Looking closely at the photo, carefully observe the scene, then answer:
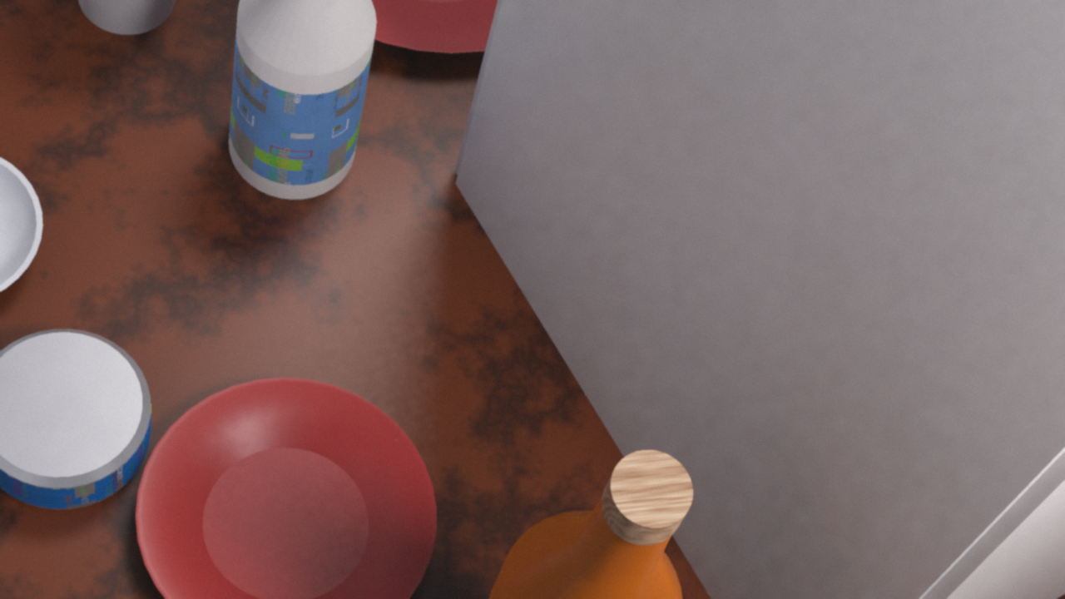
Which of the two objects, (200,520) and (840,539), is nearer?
(840,539)

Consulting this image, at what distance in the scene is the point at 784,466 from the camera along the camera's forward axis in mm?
916

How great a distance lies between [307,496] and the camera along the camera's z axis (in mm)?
1031

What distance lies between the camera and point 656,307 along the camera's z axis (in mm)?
969

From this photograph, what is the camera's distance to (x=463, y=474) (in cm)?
105.5

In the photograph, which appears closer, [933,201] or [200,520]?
[933,201]

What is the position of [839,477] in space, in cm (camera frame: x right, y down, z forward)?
(13.0, 7.5, 87.3)

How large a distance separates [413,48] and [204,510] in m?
0.290

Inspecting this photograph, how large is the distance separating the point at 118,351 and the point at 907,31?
0.470 m

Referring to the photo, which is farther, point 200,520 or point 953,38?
point 200,520

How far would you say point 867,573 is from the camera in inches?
34.86

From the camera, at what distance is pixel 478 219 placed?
112.6 centimetres

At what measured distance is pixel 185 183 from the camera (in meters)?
1.108

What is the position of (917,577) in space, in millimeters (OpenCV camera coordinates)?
(158, 114, 848)

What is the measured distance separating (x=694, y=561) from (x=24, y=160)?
41.0 cm

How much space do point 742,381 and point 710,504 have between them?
10.4 cm

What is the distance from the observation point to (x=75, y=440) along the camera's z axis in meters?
0.992
